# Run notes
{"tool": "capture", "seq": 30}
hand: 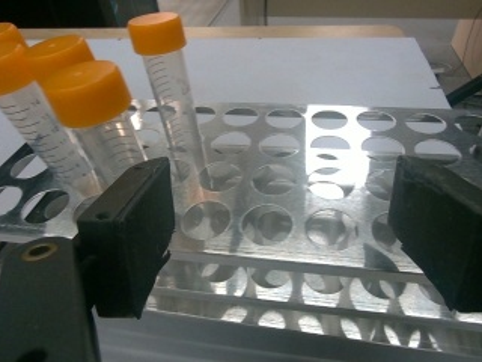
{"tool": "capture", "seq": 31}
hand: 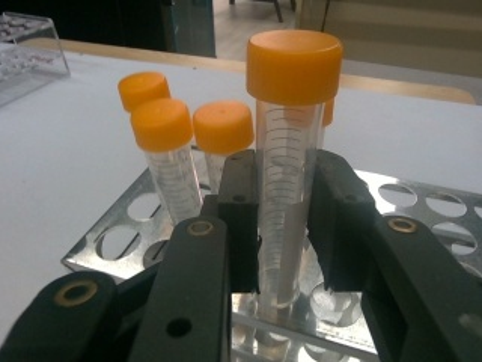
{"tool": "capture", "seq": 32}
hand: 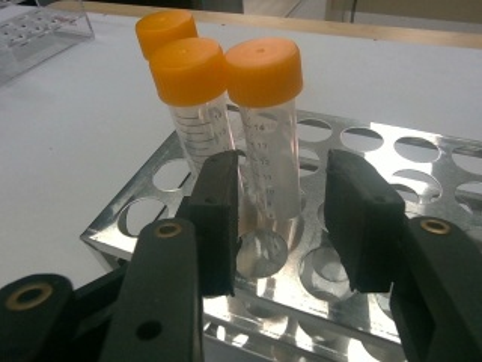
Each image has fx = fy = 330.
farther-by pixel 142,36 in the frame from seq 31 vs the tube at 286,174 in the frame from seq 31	146 centimeters
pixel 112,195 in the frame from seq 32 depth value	24 centimeters
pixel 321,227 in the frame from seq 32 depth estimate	10 centimeters
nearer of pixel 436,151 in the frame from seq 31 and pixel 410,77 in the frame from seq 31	pixel 436,151 in the frame from seq 31
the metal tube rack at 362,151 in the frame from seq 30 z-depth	14 centimeters
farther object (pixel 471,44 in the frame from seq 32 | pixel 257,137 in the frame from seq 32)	pixel 471,44 in the frame from seq 32
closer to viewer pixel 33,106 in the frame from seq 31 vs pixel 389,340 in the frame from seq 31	pixel 389,340 in the frame from seq 31
